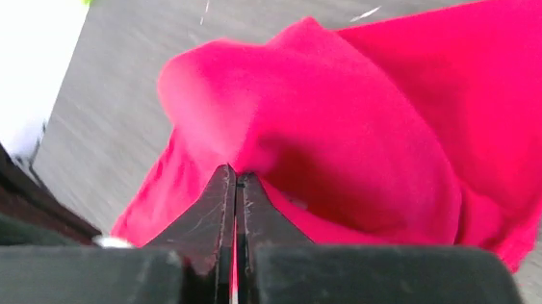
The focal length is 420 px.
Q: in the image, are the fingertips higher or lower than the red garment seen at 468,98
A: lower
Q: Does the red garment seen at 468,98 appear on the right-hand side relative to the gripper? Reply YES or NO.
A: YES
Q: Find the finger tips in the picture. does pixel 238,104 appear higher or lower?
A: higher
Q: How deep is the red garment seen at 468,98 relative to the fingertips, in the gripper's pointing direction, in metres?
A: 0.116
